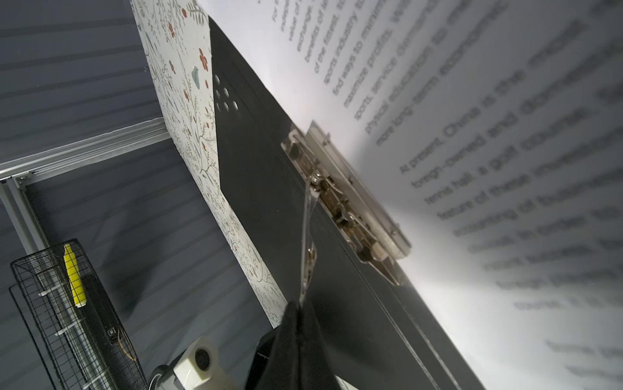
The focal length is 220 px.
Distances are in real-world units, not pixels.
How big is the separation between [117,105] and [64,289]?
1.401ft

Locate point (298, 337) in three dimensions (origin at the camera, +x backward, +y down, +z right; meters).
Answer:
(-0.073, 0.046, -0.001)

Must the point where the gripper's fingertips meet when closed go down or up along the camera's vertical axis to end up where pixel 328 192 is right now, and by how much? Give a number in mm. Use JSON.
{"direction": "up", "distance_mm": 49}

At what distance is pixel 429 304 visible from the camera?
0.10m

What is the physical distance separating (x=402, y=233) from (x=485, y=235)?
0.100ft

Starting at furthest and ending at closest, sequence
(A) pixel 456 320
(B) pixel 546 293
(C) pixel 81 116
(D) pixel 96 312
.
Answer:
(C) pixel 81 116 → (D) pixel 96 312 → (A) pixel 456 320 → (B) pixel 546 293

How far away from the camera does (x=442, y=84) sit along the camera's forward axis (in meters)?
0.06

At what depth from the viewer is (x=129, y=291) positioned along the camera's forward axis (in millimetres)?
566

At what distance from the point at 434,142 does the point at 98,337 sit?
75.3 centimetres

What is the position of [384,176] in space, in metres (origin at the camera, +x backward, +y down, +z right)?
(-0.093, -0.005, 0.036)

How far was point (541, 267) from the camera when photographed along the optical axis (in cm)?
6.2

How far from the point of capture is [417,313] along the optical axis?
11.2 cm

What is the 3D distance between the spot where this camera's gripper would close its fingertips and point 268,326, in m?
0.68

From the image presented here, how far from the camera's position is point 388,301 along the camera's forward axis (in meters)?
0.13

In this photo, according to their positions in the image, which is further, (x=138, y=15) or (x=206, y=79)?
(x=138, y=15)

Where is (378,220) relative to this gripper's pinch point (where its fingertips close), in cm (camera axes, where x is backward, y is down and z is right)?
(-0.9, -3.7, 3.8)

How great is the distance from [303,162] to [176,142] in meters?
0.58

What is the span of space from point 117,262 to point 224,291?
0.28 metres

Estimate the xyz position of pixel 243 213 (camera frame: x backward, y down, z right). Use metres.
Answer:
(-0.318, 0.032, -0.082)

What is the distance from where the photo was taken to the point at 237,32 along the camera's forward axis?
135 millimetres

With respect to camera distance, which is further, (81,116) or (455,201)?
(81,116)

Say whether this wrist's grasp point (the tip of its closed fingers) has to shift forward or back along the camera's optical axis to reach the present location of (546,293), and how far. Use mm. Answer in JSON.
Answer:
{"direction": "back", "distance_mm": 30}

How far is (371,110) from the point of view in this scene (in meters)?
0.08

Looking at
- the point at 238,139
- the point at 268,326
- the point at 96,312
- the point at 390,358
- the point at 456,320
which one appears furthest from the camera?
the point at 268,326

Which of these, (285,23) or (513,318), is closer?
(513,318)

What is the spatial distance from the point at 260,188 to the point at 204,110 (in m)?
0.13

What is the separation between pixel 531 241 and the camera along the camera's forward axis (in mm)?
62
